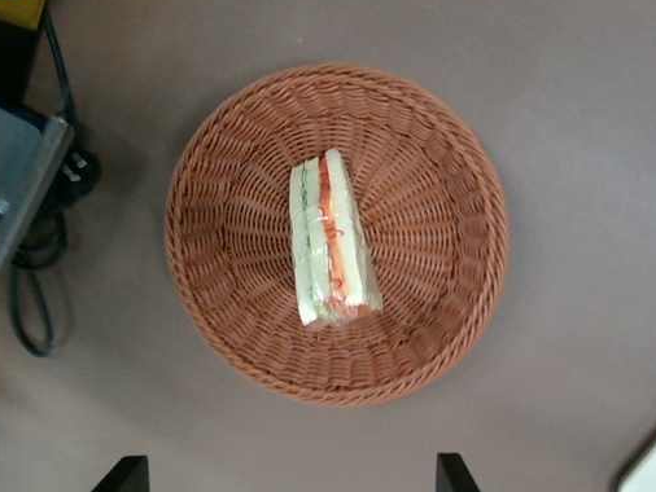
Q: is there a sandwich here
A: yes
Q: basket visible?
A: yes
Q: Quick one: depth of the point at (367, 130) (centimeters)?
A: It's 43.9 centimetres away.
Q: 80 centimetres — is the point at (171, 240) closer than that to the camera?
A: yes
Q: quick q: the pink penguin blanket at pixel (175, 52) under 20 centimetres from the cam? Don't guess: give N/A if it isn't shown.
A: N/A
